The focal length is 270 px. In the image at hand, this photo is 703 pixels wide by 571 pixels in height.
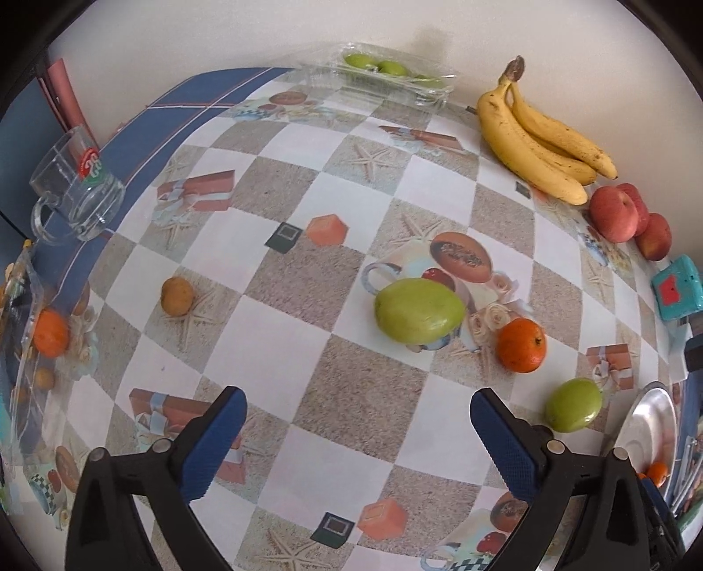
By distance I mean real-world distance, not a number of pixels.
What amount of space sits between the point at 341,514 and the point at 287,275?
0.526 feet

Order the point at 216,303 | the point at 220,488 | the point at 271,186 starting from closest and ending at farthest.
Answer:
1. the point at 220,488
2. the point at 216,303
3. the point at 271,186

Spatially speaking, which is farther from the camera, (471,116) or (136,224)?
(471,116)

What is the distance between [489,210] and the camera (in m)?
0.211

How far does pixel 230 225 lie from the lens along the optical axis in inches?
7.51

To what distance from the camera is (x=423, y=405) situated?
15.6 centimetres

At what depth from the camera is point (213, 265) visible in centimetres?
17.8

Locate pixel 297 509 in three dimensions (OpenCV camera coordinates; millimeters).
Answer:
(-36, 122, 128)

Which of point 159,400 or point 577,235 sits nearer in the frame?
point 159,400

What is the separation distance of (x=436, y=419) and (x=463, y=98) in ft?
1.368

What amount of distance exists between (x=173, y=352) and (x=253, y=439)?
82mm

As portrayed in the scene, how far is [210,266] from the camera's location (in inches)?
7.02

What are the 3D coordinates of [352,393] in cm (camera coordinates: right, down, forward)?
(-0.2, 5.1, 15.7)

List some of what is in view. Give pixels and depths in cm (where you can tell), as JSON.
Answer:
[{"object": "smaller green fruit", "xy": [572, 403], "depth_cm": 12.9}, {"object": "glass mug", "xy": [74, 193]}, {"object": "small brown fruit", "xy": [176, 296], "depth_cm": 14.8}, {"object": "big green fruit", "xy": [418, 309], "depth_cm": 14.2}]

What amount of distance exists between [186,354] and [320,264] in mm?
113

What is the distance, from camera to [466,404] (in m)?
0.158

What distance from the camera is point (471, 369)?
16.6 centimetres

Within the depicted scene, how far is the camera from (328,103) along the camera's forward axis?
261 mm
